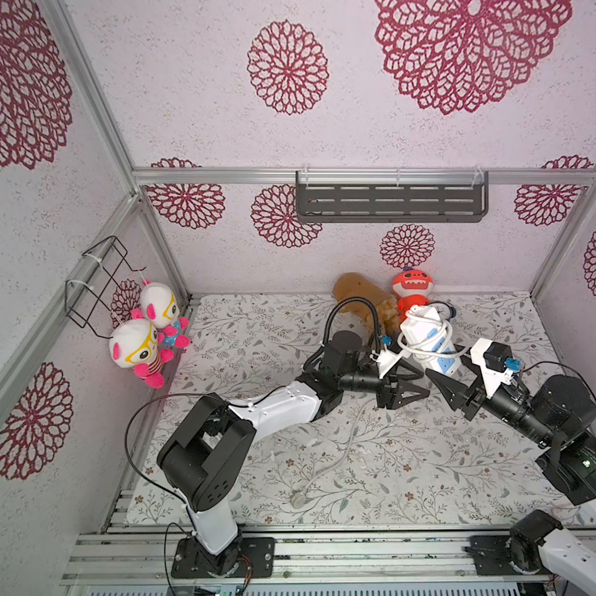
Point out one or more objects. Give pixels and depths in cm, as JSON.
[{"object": "white plush blue dotted shirt", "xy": [160, 308], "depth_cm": 94.4}, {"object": "aluminium base rail", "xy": [435, 560], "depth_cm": 76.7}, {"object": "black wire basket", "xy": [106, 260], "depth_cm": 82.0}, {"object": "white plush red striped shirt", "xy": [134, 344], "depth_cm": 86.4}]
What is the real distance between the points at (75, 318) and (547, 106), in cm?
110.7
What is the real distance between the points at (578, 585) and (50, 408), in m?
0.984
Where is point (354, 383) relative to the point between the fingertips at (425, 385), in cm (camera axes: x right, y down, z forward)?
-14.8, -0.9, -3.9
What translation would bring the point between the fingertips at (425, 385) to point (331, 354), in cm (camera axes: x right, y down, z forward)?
-19.1, -7.0, -9.6
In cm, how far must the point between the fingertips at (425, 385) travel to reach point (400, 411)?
23.0
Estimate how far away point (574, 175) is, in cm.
95.5
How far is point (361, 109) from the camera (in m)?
0.843
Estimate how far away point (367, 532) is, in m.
0.802
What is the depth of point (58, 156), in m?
0.725
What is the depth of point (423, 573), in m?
0.749
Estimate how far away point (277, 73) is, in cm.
78.6
